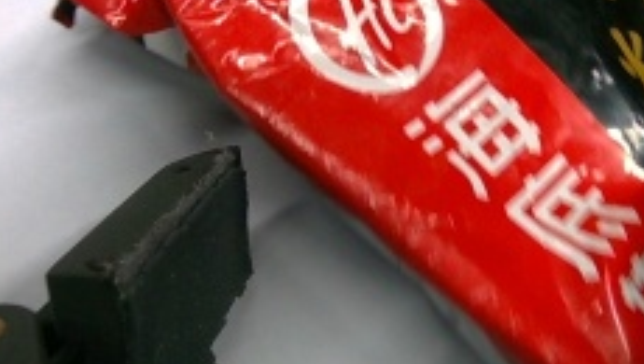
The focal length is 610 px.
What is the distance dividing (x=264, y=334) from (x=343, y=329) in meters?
0.013

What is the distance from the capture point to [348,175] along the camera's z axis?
0.093 m

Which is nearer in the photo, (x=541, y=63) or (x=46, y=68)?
(x=541, y=63)

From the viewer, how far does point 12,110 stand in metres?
0.122

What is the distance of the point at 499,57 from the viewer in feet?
0.334

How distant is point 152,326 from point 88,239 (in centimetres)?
1.2

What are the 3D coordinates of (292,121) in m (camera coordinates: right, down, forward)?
(-0.004, -0.009, 0.095)

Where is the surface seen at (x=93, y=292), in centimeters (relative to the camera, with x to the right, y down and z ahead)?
(-2.2, 1.1, 6.6)

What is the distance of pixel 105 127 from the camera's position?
123 millimetres

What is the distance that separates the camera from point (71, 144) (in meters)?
0.121

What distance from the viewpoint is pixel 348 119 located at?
0.096 metres

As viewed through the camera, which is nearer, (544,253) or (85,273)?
(85,273)

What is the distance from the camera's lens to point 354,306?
112 millimetres

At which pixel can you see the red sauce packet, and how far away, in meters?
(564,88), 0.101 meters

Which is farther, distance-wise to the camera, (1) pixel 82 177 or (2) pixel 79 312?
(1) pixel 82 177

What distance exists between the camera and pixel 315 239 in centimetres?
11.7

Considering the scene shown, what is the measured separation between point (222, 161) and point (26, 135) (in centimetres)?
4.9
